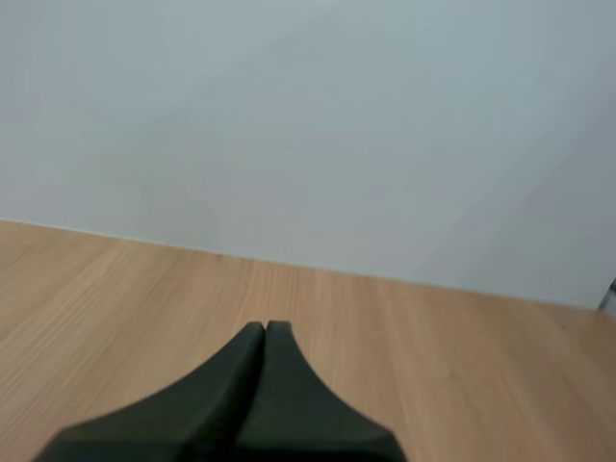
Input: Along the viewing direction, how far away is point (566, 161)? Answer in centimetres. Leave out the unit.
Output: 43.6
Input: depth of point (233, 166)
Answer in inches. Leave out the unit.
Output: 17.9
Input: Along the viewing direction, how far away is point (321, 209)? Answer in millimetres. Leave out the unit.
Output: 474
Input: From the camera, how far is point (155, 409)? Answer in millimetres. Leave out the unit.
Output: 59
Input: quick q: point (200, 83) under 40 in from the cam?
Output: yes
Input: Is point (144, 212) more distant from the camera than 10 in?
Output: yes
